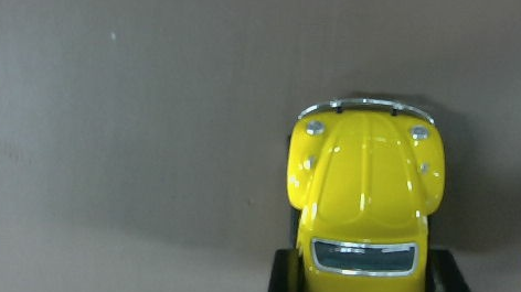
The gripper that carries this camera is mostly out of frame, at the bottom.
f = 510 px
Q: Euclidean distance, fingertips → the car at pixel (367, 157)?
A. 0.9 inches B. 1.7 inches
A: B
